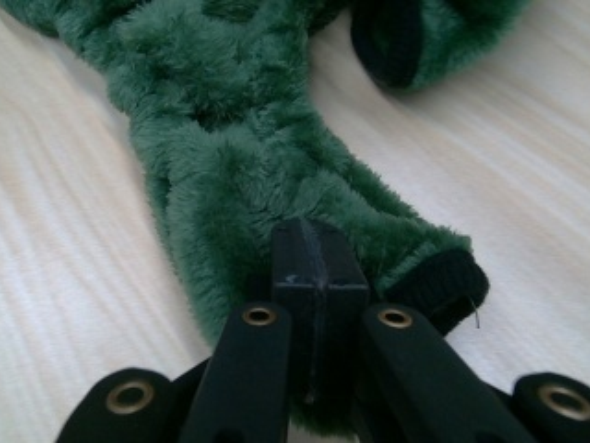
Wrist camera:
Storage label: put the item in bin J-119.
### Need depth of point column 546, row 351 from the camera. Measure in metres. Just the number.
0.110

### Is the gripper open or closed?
The gripper is closed.

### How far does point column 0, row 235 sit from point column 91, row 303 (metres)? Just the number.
0.040

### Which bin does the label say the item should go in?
The item should go in bin J-119.

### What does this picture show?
A black robotic gripper is holding a fuzzy green fabric item with dark ribbed cuffs over a pale wood-grain surface.

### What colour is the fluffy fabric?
Dark green

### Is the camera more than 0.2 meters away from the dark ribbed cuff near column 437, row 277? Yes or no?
No.

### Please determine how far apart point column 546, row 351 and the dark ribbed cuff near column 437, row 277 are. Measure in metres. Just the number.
0.047

